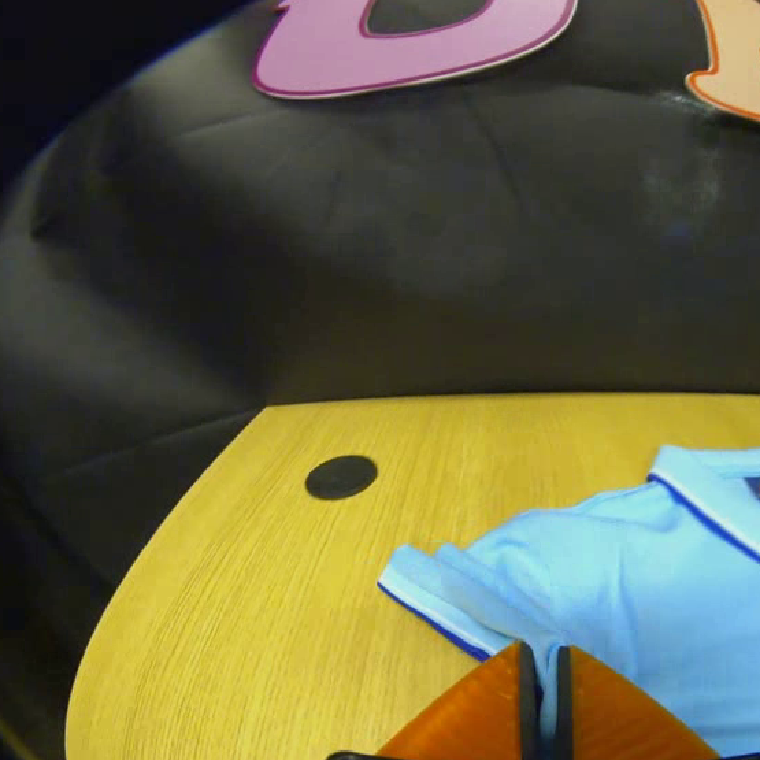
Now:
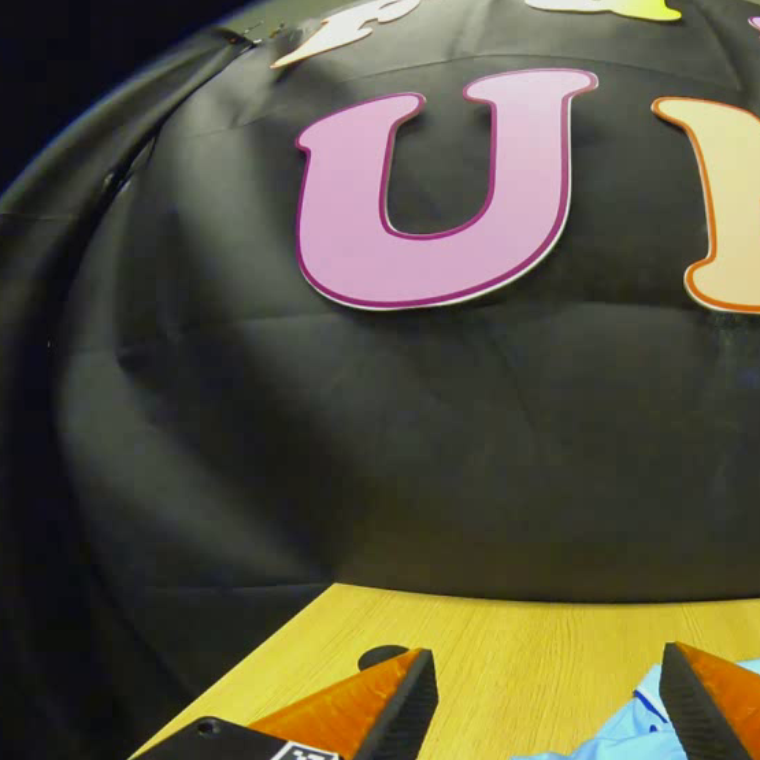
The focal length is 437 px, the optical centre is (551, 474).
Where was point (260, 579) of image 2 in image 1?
[181, 422]
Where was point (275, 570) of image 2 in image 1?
[198, 407]
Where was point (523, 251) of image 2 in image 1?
[524, 38]
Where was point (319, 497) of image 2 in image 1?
[251, 301]
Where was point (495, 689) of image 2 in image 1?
[483, 484]
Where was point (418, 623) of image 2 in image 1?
[370, 429]
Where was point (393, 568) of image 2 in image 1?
[338, 374]
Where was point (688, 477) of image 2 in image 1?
[678, 256]
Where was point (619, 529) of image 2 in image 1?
[603, 307]
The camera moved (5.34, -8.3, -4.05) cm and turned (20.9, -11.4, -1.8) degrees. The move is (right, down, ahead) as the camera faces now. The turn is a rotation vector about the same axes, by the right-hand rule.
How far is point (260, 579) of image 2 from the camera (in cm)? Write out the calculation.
Same point in image 1: (181, 422)
Lens distortion: too large to triangulate
Depth by eye ≈ 43.1 cm
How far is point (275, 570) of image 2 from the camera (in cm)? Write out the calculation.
Same point in image 1: (198, 407)
Lens distortion: too large to triangulate
Depth by eye ≈ 43.6 cm
